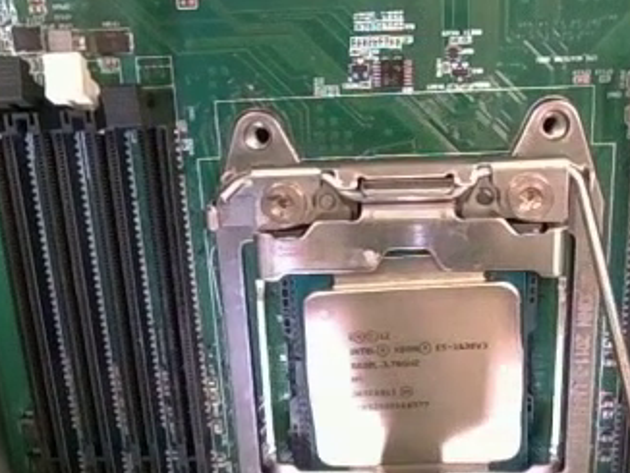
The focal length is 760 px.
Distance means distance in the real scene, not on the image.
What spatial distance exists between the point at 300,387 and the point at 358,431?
15 millimetres

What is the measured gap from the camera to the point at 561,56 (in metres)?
0.141

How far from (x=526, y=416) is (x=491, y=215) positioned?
43 millimetres

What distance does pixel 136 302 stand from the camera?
15.6 cm

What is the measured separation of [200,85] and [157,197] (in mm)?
23

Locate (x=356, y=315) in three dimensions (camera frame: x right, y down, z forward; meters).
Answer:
(0.008, 0.016, 0.147)

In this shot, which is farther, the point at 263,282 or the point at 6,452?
the point at 6,452

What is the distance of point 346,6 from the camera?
143mm

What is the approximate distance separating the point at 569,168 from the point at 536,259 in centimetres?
1.8

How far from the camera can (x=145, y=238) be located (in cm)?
15.5

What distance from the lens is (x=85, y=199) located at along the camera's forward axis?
0.154 m

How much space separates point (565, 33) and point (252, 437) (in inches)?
4.03

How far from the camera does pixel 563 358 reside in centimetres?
14.9

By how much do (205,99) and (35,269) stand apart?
0.162 feet

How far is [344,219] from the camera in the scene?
148mm

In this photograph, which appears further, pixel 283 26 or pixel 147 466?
pixel 147 466

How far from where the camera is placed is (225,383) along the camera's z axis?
161mm

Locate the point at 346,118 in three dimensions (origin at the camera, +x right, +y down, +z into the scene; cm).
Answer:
(0.6, -2.2, 14.7)

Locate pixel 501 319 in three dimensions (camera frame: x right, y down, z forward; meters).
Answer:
(0.036, 0.016, 0.145)

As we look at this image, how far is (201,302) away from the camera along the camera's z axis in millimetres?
157
